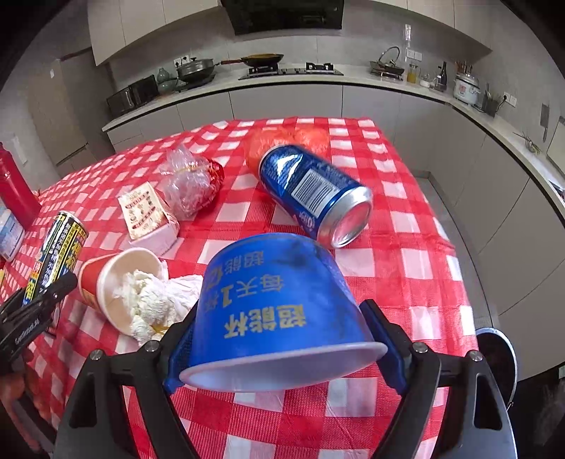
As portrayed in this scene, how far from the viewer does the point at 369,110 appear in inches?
48.87

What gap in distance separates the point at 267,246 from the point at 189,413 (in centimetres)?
14.1

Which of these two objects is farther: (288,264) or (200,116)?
(200,116)

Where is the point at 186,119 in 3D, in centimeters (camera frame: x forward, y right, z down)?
(135.1, -75.4, -95.2)

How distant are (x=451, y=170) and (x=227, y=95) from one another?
173.2 centimetres

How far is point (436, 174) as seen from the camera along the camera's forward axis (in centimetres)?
146.0

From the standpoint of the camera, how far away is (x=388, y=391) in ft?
0.371

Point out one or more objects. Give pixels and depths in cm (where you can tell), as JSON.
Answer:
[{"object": "orange bag", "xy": [282, 141]}, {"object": "small carton", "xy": [148, 215], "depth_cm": 20.9}, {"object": "dark round bin", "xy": [498, 357]}, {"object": "blue paper cup", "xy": [268, 275], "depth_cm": 7.8}]

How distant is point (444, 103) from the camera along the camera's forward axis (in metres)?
1.046

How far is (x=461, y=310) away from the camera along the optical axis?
14.0cm

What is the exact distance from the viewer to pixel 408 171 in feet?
0.876

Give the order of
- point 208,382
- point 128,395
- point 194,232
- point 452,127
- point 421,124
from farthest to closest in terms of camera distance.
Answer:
point 421,124
point 452,127
point 194,232
point 128,395
point 208,382

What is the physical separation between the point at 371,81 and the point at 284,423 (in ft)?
5.425

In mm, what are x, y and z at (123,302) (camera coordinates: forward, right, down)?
(126, -122, 44)

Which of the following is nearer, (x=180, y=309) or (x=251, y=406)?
(x=251, y=406)

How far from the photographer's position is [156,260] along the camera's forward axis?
0.501ft

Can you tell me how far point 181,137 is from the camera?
16.33 inches

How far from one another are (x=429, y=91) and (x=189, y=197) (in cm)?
183.5
